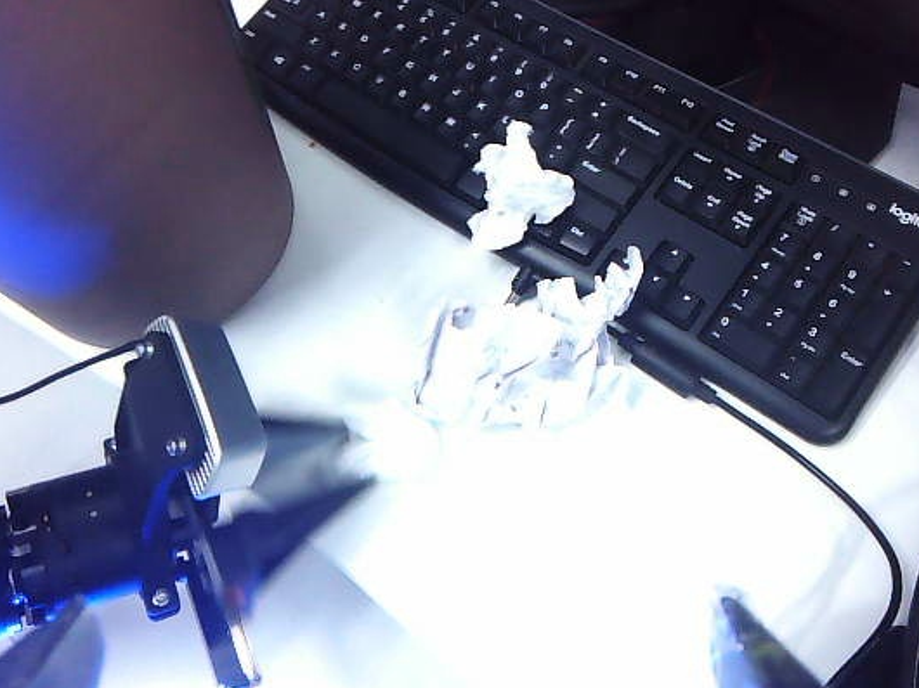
(1) How much left-right adjustment before the fingers are lined up with the smaller white paper wad near (519, 188) in metres?
Solution: Right 0.025 m
(2) what sideways move puts the gripper in line with the black keyboard near (744, 252) in metres?
Solution: Right 0.147 m
(3) fingertips to the smaller white paper wad near (519, 188), forward component along the approach axis only in metres?
Solution: Approximately 0.330 m
(4) Where is the paper ball near (519, 357) left-right relative to the gripper fingers, and how far in metres?
Solution: Right 0.026 m
(5) How far must you still advance to be level with the paper ball near (519, 357) in metres?
Solution: Approximately 0.286 m
(6) Tell me the distance between the camera and the black keyboard near (744, 252). Measure in metres.
Solution: Approximately 0.427 m
